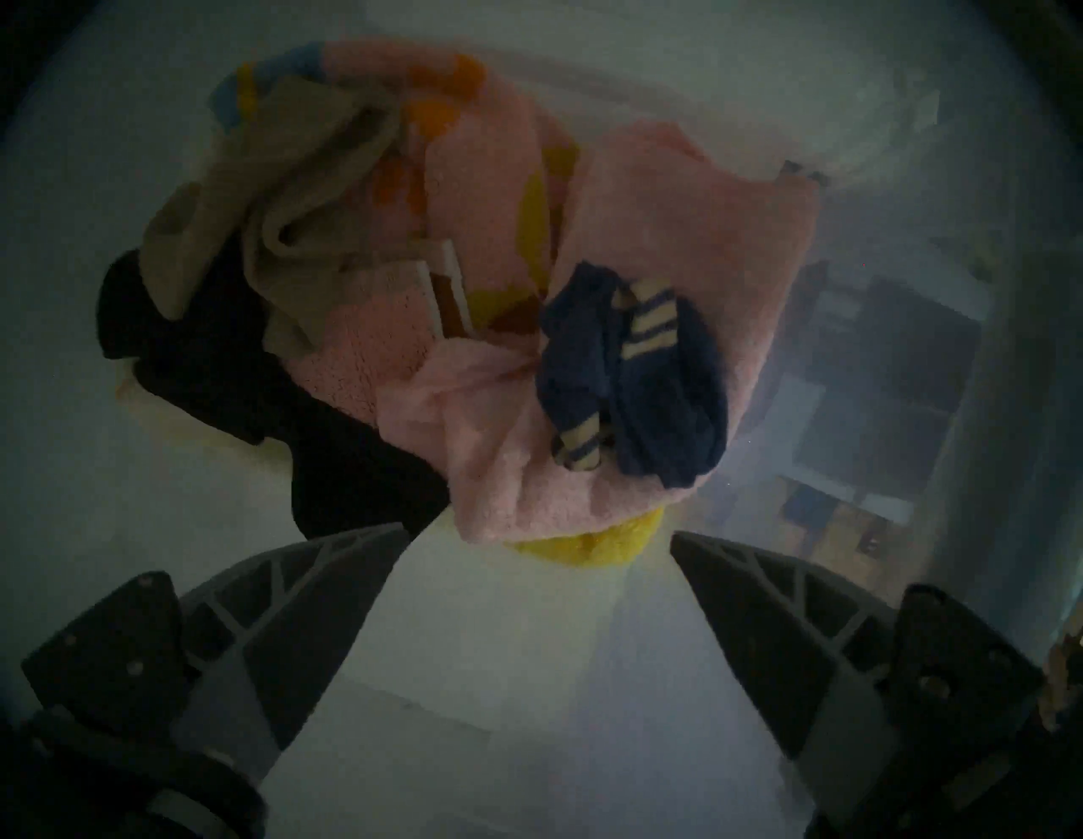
To get the black garment seen at <236, 374> out of the picture by the shortest sideways route, do I slide it left or right? Answer: Left.
Suppose the image is cut in two down the middle and only the right piece is saved. Is the part of the black garment seen at <236, 374> in the saved piece? Answer: No.
If a spotlight crossed the photo starting at the left edge, would it light the olive-tan cloth seen at <281, 174> after or before lighting the centre? Answer: Before.
